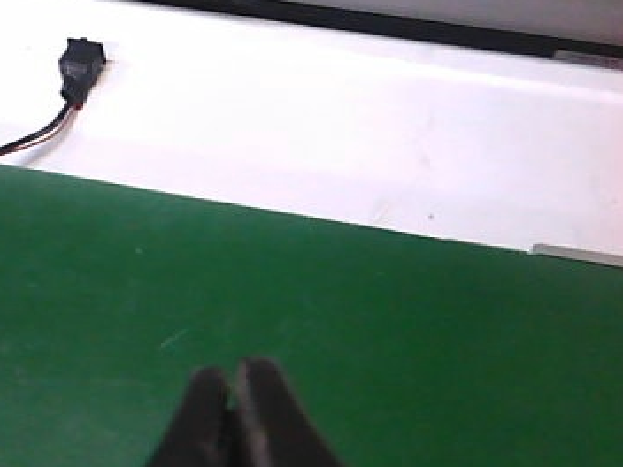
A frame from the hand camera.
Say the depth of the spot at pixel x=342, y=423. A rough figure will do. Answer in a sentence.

From the lens, the spot at pixel x=342, y=423 is about 296 millimeters away.

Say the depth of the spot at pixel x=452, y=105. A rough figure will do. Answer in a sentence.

From the lens, the spot at pixel x=452, y=105 is about 463 millimeters away.

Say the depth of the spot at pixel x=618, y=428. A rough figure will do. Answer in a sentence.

From the lens, the spot at pixel x=618, y=428 is about 299 millimeters away.

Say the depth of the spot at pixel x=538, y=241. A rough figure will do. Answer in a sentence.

From the lens, the spot at pixel x=538, y=241 is about 418 millimeters away.

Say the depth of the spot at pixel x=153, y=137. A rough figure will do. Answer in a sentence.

From the lens, the spot at pixel x=153, y=137 is about 443 millimeters away.

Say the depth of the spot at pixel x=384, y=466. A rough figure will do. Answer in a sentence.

From the lens, the spot at pixel x=384, y=466 is about 289 millimeters away.

